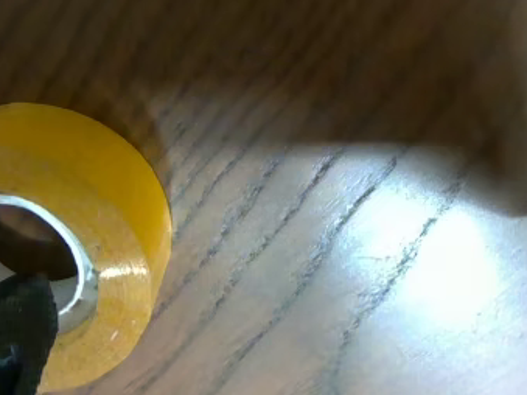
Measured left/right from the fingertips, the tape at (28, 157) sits 0.043 m to the left.
